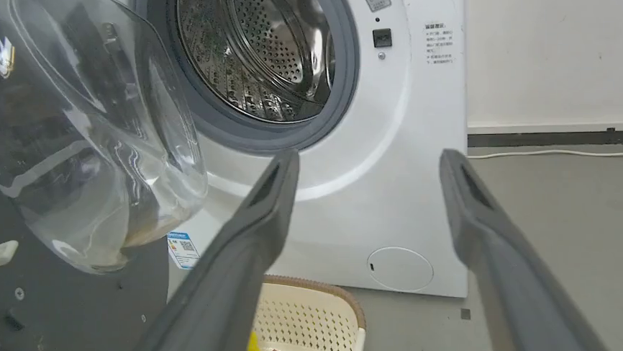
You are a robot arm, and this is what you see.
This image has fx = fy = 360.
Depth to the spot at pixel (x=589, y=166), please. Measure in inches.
31.6 inches
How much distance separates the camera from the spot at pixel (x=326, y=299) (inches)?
21.6 inches
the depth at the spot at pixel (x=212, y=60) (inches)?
27.1 inches
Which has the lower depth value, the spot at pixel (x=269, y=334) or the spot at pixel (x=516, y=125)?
the spot at pixel (x=269, y=334)
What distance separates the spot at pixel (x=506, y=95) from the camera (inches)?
34.0 inches
